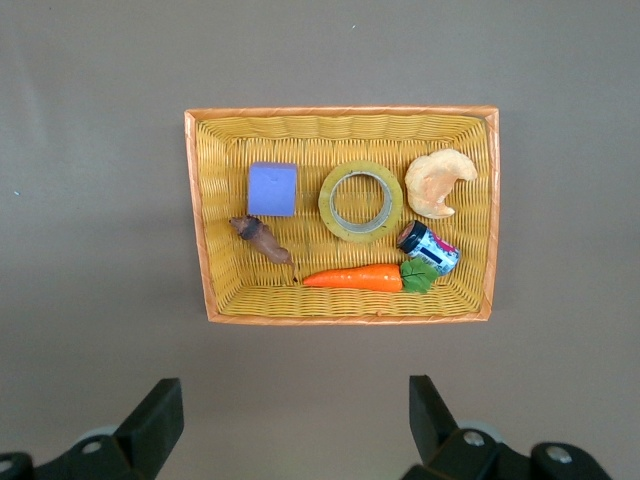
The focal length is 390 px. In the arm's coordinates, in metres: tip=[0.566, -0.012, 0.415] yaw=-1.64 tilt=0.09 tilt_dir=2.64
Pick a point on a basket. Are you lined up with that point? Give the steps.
Basket: pixel (252, 290)
Where the gripper would land: (322, 228)
Error right in the image ≈ -0.103 m
Error up in the image ≈ -0.088 m
Image right, in the arm's axes = (cos(yaw), sin(yaw)) = (cos(-1.64), sin(-1.64)) = (-0.069, -0.998)
Image up, in the arm's axes = (-sin(yaw), cos(yaw)) = (0.998, -0.069)
Move = error right * image right + error up * image up = -0.103 * (-0.069, -0.998) + (-0.088) * (0.998, -0.069) = (-0.081, 0.109) m
Goal = tip + move = (0.566, -0.012) + (-0.081, 0.109) = (0.485, 0.097) m
Length of the move = sqrt((-0.081)^2 + 0.109^2) = 0.136 m
Lined up (within 0.02 m)? 0.136 >= 0.02, so no
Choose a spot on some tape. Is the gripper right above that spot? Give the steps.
Tape: pixel (372, 230)
Where the gripper would land: (322, 228)
Error right in the image ≈ 0.069 m
Error up in the image ≈ 0.003 m
Image right, in the arm's axes = (cos(yaw), sin(yaw)) = (cos(-1.64), sin(-1.64)) = (-0.069, -0.998)
Image up, in the arm's axes = (-sin(yaw), cos(yaw)) = (0.998, -0.069)
Move = error right * image right + error up * image up = 0.069 * (-0.069, -0.998) + 0.003 * (0.998, -0.069) = (-0.002, -0.069) m
Goal = tip + move = (0.566, -0.012) + (-0.002, -0.069) = (0.564, -0.081) m
Length of the move = sqrt((-0.002)^2 + (-0.069)^2) = 0.069 m
Lined up (within 0.02 m)? 0.069 >= 0.02, so no
